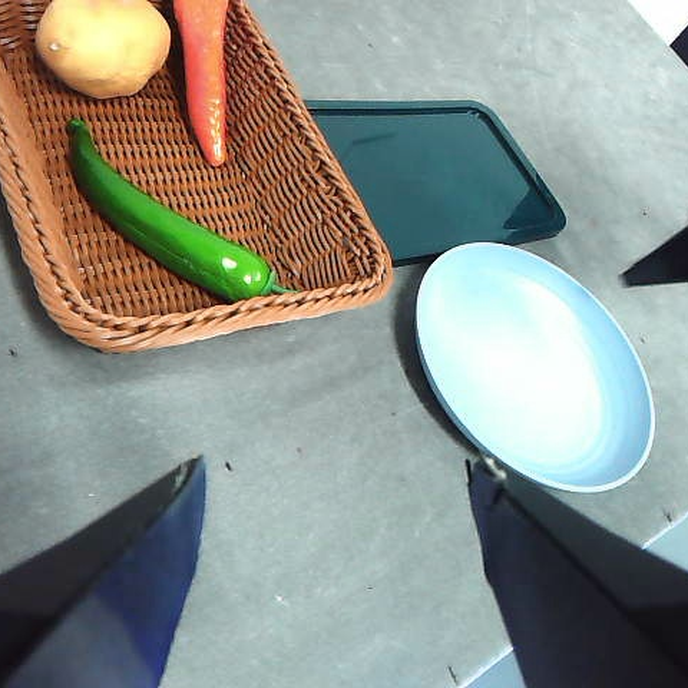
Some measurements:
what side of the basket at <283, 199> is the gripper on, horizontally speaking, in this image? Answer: Right
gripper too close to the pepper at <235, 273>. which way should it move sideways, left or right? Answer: Right
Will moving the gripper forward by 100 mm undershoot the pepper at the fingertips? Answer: Yes
